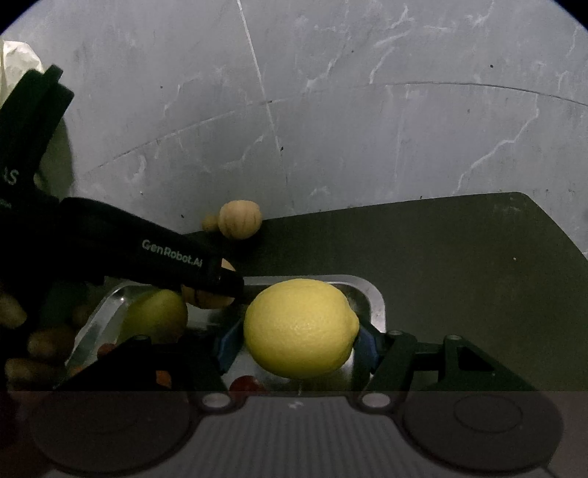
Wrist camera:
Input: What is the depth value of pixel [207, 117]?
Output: 25.6 cm.
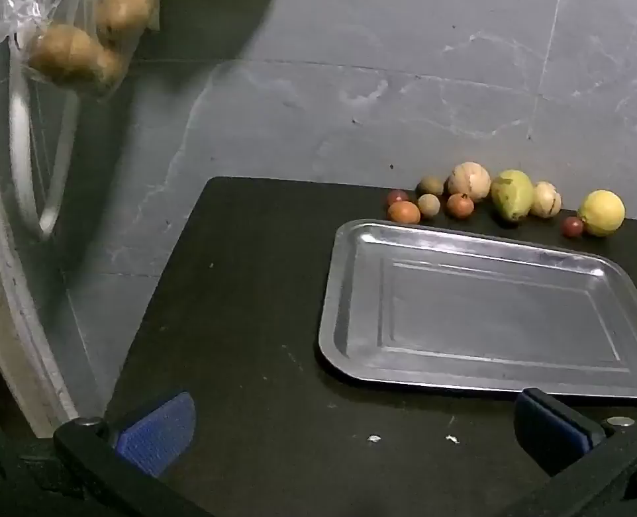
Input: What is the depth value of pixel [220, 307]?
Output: 41.6 cm.
